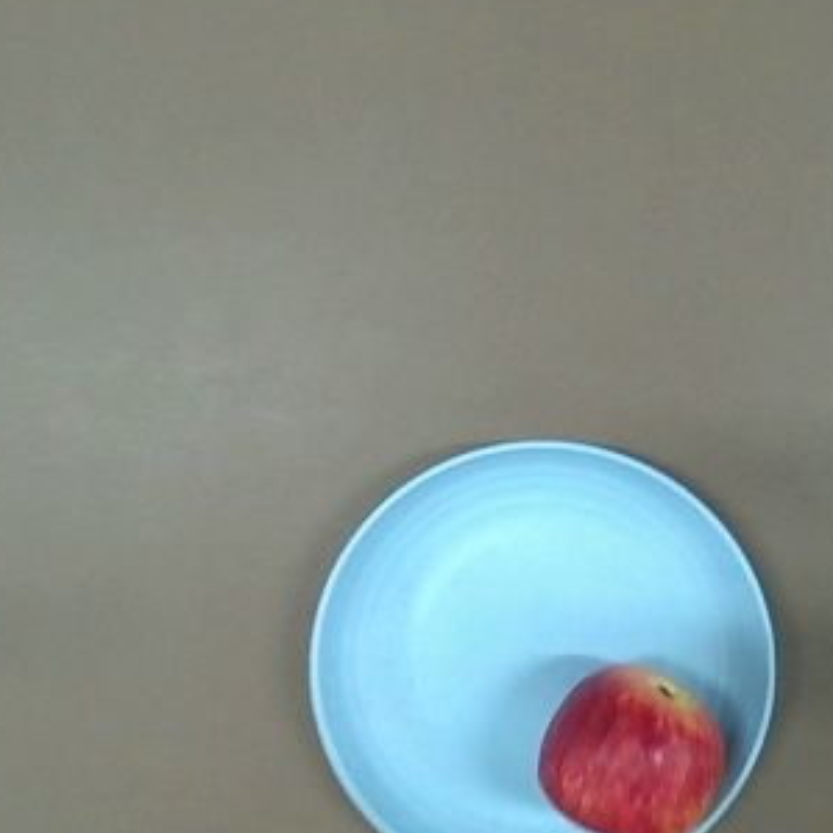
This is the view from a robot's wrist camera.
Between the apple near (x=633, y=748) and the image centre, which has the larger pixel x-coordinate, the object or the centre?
The object
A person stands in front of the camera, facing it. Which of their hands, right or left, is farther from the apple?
Right
